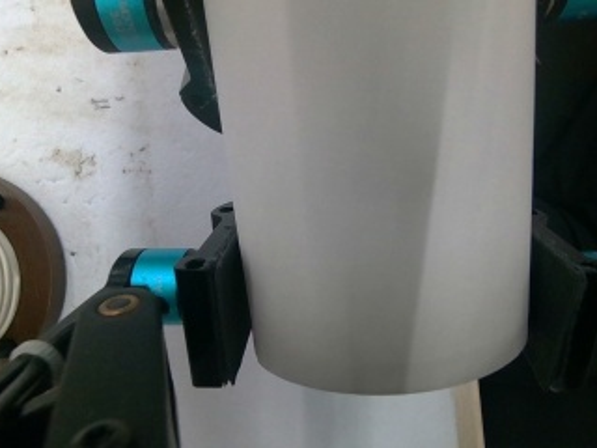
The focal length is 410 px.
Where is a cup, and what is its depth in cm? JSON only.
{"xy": [381, 187], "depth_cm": 6.6}
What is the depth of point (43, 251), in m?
0.180
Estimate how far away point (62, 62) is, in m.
0.196
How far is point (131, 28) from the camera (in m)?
0.071
